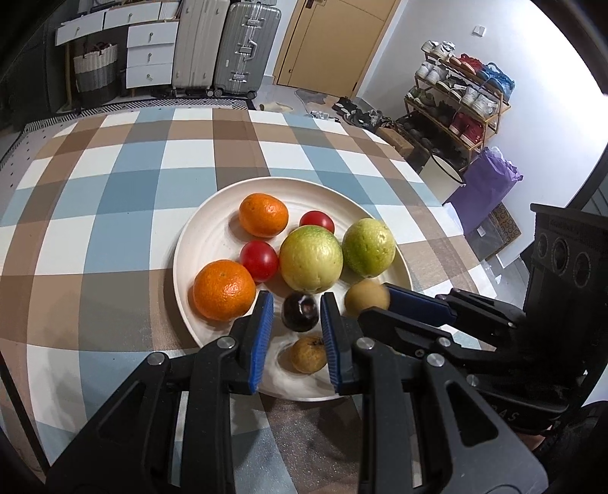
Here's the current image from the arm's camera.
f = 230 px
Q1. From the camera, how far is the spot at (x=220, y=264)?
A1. Looking through the camera, the spot at (x=220, y=264) is about 141 millimeters away.

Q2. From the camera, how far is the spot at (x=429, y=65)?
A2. Looking through the camera, the spot at (x=429, y=65) is about 1074 millimeters away.

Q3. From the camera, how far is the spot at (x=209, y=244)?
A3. Looking through the camera, the spot at (x=209, y=244) is about 176 millimeters away.

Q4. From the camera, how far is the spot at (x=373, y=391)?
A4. Looking through the camera, the spot at (x=373, y=391) is about 56 millimeters away.

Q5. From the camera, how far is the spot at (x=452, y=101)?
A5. Looking through the camera, the spot at (x=452, y=101) is about 1137 millimeters away.

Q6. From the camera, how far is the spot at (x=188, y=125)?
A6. Looking through the camera, the spot at (x=188, y=125) is about 291 millimeters away.

